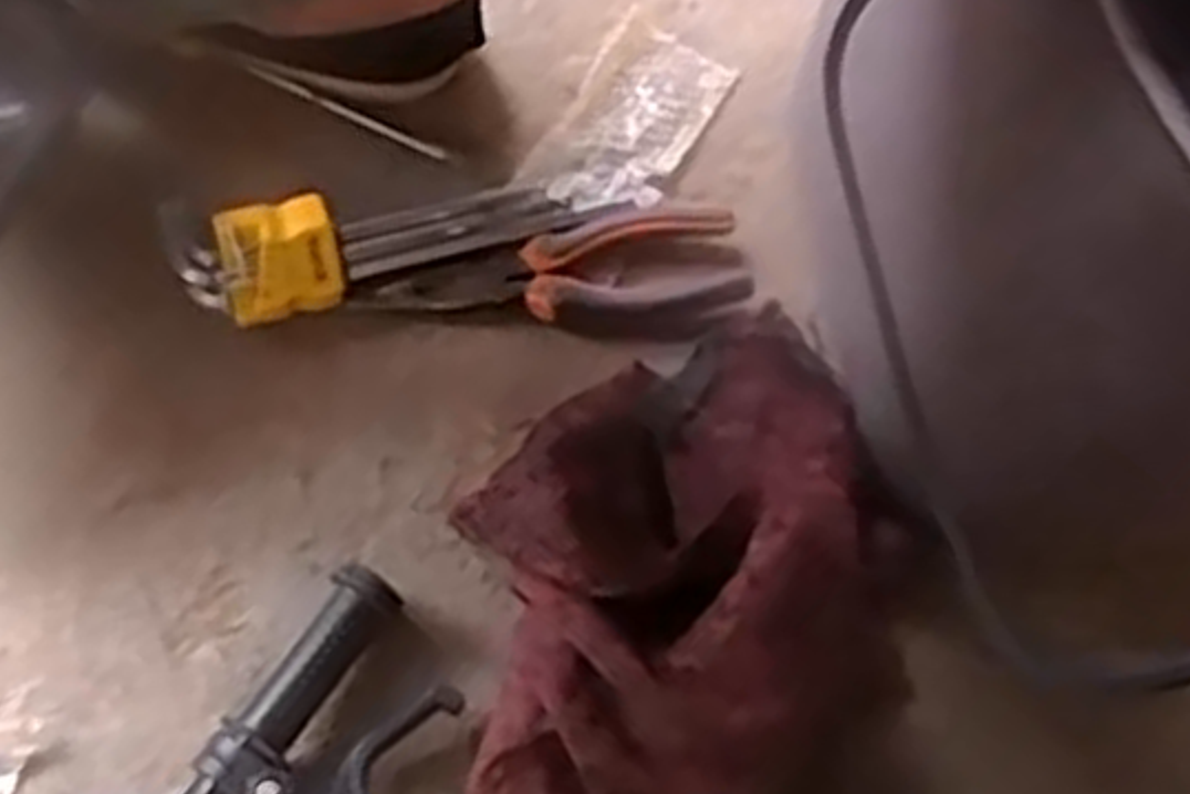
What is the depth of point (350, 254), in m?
0.714
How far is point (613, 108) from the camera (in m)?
0.782
